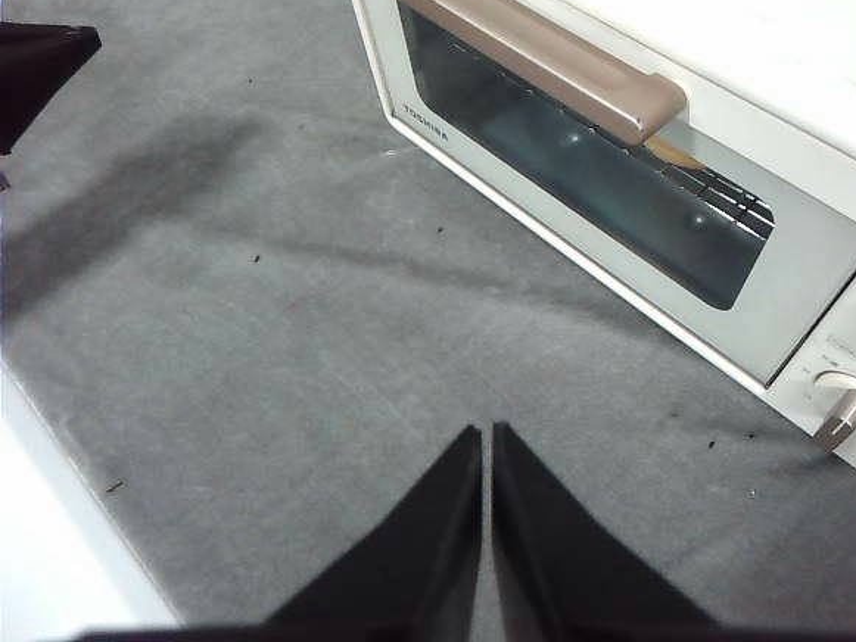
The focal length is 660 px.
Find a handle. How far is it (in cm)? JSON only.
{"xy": [629, 103], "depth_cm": 23.8}
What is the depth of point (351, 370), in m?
0.403
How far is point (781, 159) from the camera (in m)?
0.232
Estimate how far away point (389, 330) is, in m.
0.415
